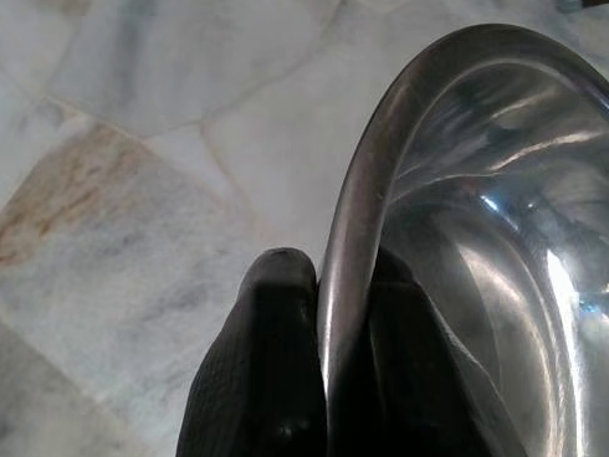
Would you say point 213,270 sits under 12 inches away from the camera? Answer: No.
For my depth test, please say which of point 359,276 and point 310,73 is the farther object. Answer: Point 310,73.
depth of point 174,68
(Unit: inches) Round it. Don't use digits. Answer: Thirty inches.
